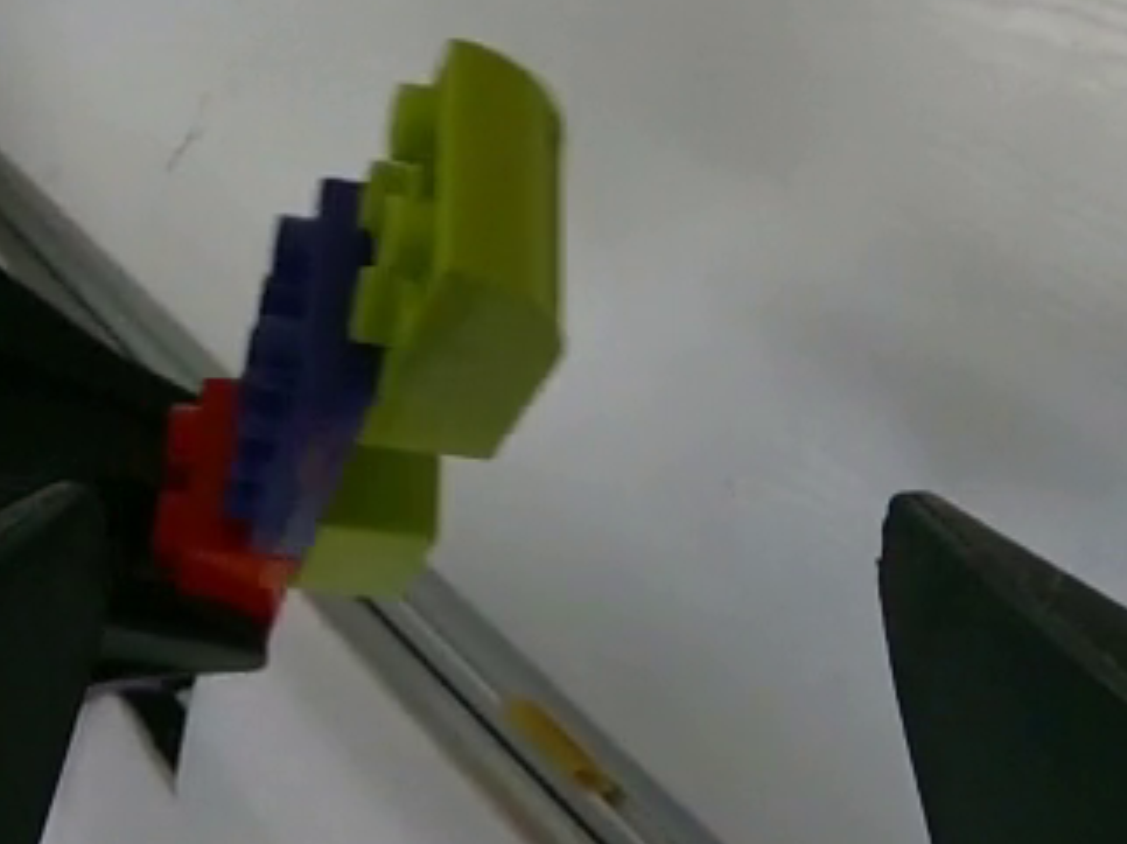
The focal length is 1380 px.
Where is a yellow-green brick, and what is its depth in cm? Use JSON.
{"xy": [460, 306], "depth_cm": 15.7}
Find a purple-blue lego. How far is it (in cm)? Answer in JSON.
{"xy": [313, 383], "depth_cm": 18.1}
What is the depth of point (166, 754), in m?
0.557
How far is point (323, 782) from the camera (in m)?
0.475
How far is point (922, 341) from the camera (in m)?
0.311
